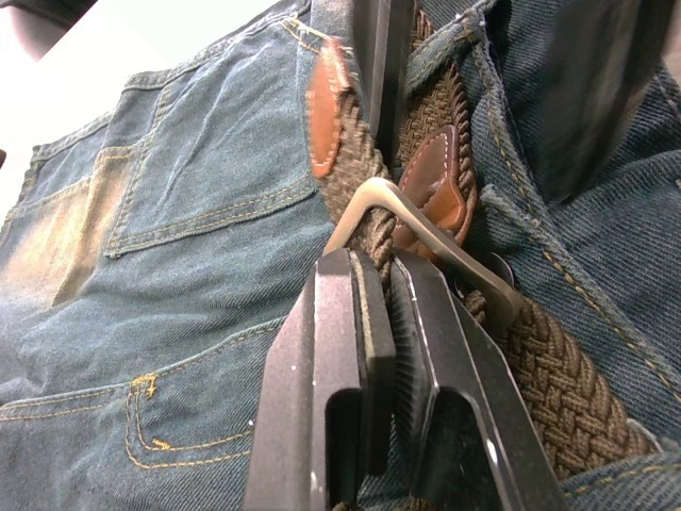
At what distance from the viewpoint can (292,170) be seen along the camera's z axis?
19.6 centimetres

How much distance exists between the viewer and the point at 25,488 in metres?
0.20

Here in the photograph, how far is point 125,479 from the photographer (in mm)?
166

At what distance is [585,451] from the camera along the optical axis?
0.244ft

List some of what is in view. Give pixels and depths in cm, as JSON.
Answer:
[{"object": "braided belt", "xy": [553, 373], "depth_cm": 8.2}]

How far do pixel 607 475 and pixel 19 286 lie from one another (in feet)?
1.29

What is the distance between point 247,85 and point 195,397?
181 millimetres

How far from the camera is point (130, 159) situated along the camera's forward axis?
30.7 centimetres

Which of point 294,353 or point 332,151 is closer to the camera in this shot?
point 294,353

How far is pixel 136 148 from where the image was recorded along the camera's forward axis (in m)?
0.31

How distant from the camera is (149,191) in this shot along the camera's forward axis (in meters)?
0.27

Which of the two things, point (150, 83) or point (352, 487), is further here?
point (150, 83)

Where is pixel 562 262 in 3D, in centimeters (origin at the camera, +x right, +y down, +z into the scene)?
(5.5, 0.2, 10.2)

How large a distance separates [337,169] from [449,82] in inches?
1.57

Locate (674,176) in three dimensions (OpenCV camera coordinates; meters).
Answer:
(0.082, -0.019, 0.100)

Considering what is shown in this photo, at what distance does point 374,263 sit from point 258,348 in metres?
0.09

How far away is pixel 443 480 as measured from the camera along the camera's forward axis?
0.06m

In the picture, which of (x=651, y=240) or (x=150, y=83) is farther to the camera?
(x=150, y=83)
